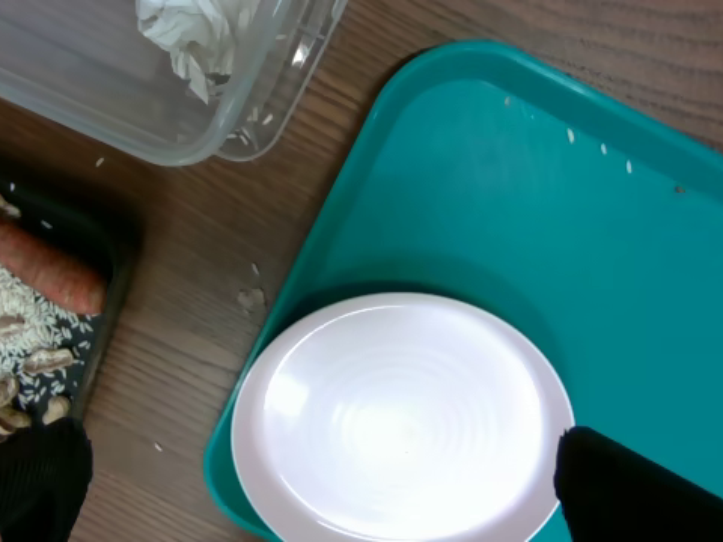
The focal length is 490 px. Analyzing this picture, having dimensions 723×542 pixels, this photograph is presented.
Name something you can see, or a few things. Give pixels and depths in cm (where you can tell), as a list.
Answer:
- crumpled foil ball (192, 38): 19.6 cm
- plate (399, 414): 28.8 cm
- black tray (116, 286): 25.4 cm
- carrot (8, 249): 24.3 cm
- clear tub (219, 113)

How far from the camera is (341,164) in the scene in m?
0.25

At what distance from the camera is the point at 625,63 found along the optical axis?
239 millimetres

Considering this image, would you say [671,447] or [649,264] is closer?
[649,264]

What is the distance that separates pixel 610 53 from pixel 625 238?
91 millimetres

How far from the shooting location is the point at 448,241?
0.26 m

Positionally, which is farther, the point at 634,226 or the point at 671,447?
the point at 671,447

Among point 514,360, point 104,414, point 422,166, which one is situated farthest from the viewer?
point 104,414

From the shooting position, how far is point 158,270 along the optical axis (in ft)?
0.89

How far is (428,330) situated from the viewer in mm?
272

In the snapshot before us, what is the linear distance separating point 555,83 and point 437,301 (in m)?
0.12

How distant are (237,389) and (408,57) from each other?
20.1 cm

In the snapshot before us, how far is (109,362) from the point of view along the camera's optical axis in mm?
287

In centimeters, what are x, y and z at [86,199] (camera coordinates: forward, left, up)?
(26.0, 15.2, 4.0)

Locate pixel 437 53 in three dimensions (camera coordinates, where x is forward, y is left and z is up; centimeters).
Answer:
(22.6, -3.4, 9.9)

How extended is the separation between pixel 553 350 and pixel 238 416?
0.591 ft

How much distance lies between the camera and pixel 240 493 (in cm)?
30.3

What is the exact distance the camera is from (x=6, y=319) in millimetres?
270
